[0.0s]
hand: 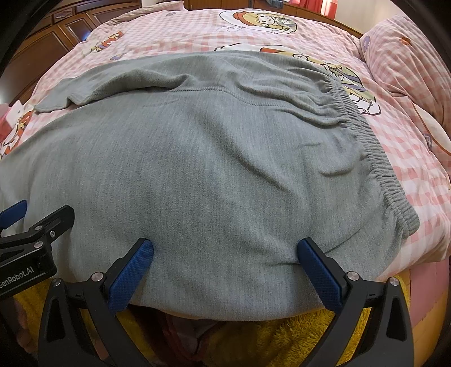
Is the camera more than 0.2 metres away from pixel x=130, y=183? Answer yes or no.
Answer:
no
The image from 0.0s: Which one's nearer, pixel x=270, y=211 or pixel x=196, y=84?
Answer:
pixel x=270, y=211
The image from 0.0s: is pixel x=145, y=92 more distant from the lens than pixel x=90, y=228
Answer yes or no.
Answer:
yes
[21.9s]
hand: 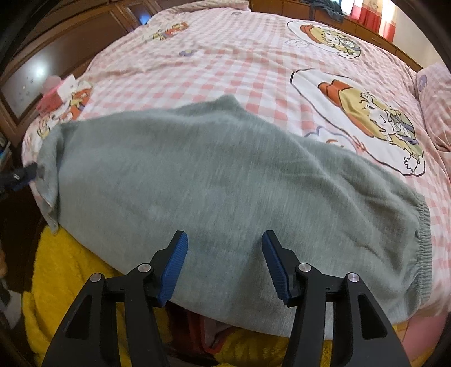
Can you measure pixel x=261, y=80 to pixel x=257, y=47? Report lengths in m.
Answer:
0.228
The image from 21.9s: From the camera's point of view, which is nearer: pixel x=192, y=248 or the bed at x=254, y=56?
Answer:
pixel x=192, y=248
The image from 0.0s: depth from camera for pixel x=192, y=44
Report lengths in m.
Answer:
0.281
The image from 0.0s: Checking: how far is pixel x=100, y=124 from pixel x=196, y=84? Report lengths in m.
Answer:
0.100
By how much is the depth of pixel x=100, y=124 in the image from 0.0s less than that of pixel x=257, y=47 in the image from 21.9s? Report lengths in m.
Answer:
0.234
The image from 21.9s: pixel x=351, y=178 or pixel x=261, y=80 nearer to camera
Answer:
pixel x=351, y=178
